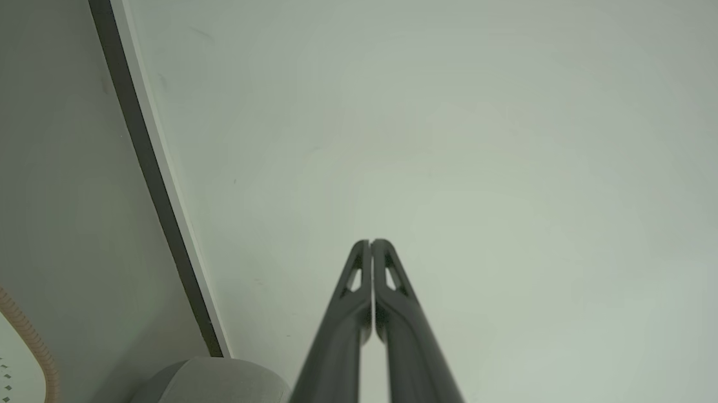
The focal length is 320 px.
Compute the depth of the spot at (257, 184) in camera coordinates. Give it in millimeters. Reply in plain English.
Answer:
The depth is 677 millimetres.
What is the distance between the camera and the spot at (268, 109) in millimeters? Reply in plain English.
Answer:
It's 612 millimetres away.
Camera distance of the spot at (506, 108) in millimeters? Reply in plain English.
Answer:
Roughly 586 millimetres.
At what distance from the camera does the spot at (671, 164) appear in millimeters? Reply in plain English.
Answer:
It's roughly 600 millimetres from the lens.
Please identify which of the spot at (190, 371) and the spot at (77, 11) is nearest the camera. Reply in plain English.
Answer:
Pretty sure it's the spot at (77, 11).
